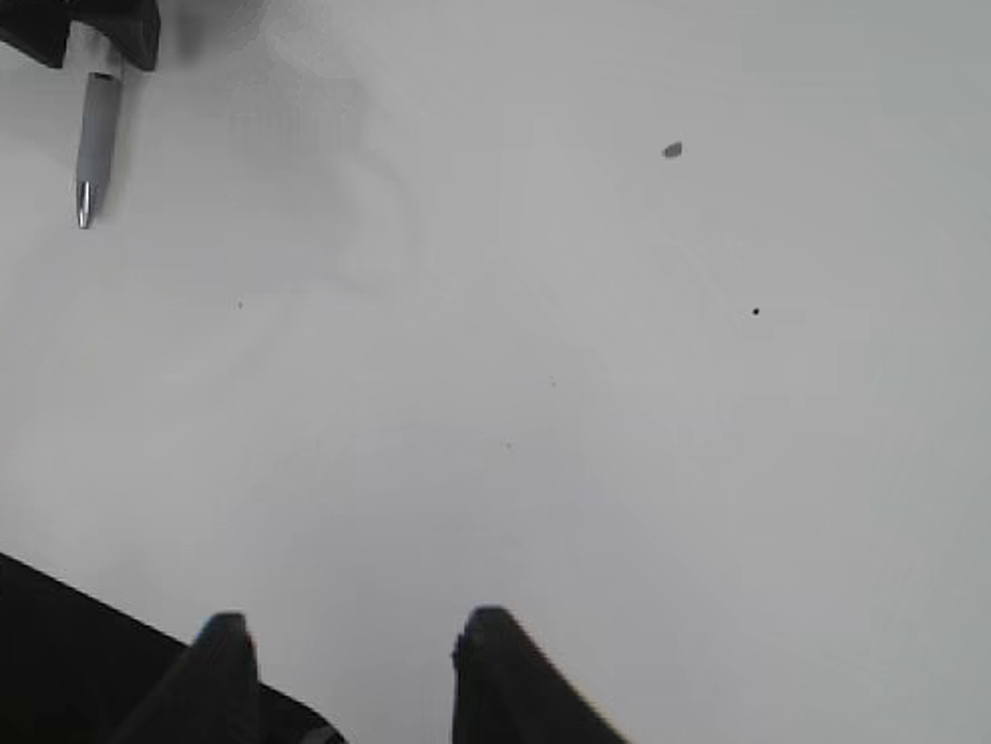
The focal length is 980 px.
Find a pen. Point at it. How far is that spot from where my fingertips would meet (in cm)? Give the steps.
Where the fingertips would meet: pixel (350, 639), depth ≈ 12.1 cm
Pen: pixel (103, 93), depth ≈ 36.5 cm
Ahead = object depth - fingertip depth = 36.5 - 12.1 = 24.4 cm
Right of the fingertips ≈ -9.3 cm
Down from the fingertips ≈ -15.0 cm
Straight-line distance = √(ahead² + right² + down²) = √(24.4² + (-9.3)² + (-15.0)²) = 30.1 cm
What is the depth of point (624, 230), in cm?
35.4
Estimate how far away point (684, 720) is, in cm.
34.9
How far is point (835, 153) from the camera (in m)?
0.346
